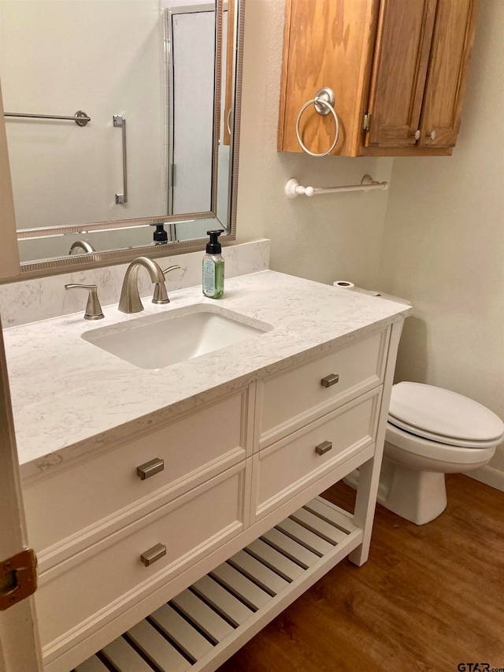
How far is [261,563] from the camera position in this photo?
5.44 ft

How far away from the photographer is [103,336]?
1.31 meters

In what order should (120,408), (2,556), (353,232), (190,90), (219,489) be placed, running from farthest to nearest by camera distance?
(353,232) > (190,90) > (219,489) > (120,408) > (2,556)

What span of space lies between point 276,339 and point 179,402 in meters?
0.35

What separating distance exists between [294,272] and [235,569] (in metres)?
1.02

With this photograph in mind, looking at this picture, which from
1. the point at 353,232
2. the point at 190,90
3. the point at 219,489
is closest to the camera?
the point at 219,489

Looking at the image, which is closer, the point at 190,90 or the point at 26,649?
the point at 26,649

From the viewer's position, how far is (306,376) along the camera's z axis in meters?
1.30

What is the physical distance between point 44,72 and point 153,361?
0.69 metres

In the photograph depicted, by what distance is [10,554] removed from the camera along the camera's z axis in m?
0.57

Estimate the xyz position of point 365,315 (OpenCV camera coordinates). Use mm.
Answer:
(289, -52, 1434)

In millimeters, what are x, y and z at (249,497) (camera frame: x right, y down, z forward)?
(-6, 361, 1263)

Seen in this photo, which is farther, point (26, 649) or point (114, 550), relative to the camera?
point (114, 550)

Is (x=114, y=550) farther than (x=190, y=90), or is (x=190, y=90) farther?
(x=190, y=90)

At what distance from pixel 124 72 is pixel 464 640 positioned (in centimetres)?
175

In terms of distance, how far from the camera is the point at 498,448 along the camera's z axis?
89.2 inches

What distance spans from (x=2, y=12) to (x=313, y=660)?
169 centimetres

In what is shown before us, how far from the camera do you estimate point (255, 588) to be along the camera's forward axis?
1.56m

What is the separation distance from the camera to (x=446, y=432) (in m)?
1.85

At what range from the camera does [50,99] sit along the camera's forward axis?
49.1 inches

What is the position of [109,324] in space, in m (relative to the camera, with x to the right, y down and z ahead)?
(-0.33, -0.03, 1.32)

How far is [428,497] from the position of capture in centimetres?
204

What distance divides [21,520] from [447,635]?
144 cm
